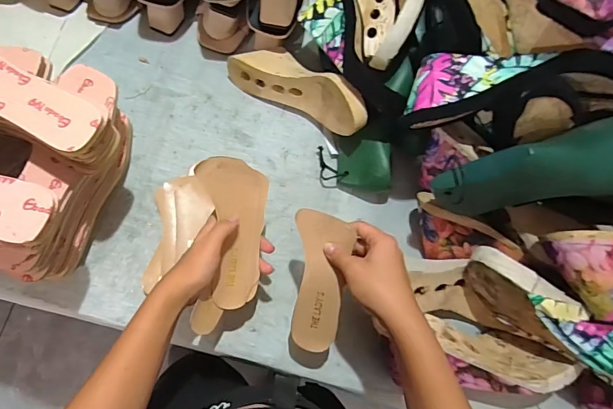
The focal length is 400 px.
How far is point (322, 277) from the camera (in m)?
0.44
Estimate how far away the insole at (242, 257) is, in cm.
45.3
